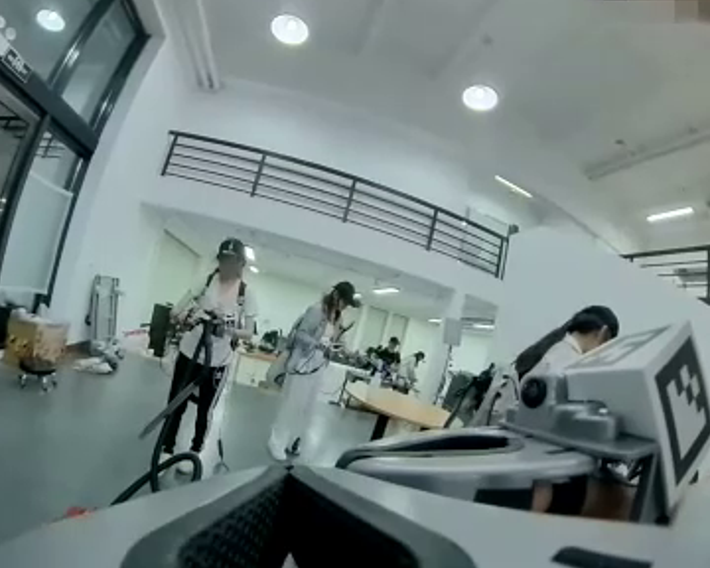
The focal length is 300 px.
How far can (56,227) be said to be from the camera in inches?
95.37

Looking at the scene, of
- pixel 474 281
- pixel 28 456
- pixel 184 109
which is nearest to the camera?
pixel 28 456

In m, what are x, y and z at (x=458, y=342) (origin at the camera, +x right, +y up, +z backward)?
(1.759, -0.940, -4.979)

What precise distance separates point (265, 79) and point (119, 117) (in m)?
2.708

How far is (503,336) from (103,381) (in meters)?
6.425

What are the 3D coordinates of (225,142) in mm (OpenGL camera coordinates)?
(-2076, 2472, -4585)

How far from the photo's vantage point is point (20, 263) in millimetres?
1929

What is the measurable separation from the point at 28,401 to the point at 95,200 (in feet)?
8.289

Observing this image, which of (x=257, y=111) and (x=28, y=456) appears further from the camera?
(x=257, y=111)

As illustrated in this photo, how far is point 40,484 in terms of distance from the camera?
2.647ft

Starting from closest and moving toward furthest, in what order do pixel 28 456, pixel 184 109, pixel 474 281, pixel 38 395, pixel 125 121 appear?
pixel 28 456
pixel 38 395
pixel 125 121
pixel 184 109
pixel 474 281

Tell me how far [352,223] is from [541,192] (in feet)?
15.467

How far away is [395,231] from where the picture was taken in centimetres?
544.2

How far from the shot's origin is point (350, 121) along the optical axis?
540.7 centimetres

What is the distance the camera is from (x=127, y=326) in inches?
166.38

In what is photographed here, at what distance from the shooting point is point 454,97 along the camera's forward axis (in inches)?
204.40

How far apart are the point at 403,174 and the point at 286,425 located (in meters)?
4.833

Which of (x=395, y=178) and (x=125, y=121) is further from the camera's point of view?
(x=395, y=178)

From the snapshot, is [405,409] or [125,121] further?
[125,121]

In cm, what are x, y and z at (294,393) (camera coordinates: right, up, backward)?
(-53.2, -100.7, -257.1)

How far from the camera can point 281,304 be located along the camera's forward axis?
6938mm

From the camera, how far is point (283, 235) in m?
4.688

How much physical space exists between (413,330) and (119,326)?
6.093 m
